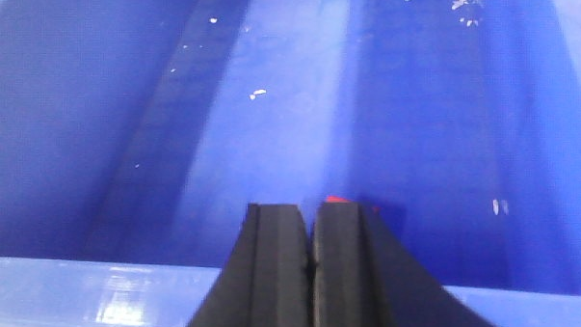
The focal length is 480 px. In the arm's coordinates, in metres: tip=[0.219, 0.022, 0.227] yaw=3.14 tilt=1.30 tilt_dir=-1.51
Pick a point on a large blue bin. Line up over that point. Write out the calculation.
Large blue bin: pixel (401, 52)
Where the gripper would land: (308, 226)
Offset right in the picture ≈ 0.062 m
Offset up in the picture ≈ 0.319 m
Picture right, in the arm's axes = (cos(yaw), sin(yaw)) = (cos(3.14), sin(3.14)) = (-1.000, 0.002)
Picture up, in the arm's axes = (-sin(yaw), cos(yaw)) = (-0.002, -1.000)
Move = offset right · picture right + offset up · picture up = 0.062 · (-1.000, 0.002) + 0.319 · (-0.002, -1.000) = (-0.063, -0.319) m
New position = tip + move = (0.219, 0.022) + (-0.063, -0.319) = (0.156, -0.297) m
Length of the move = √((-0.063)² + (-0.319)²) = 0.325 m
Lined up before the move (within 0.02 m)? 0.325 ≥ 0.02, so no
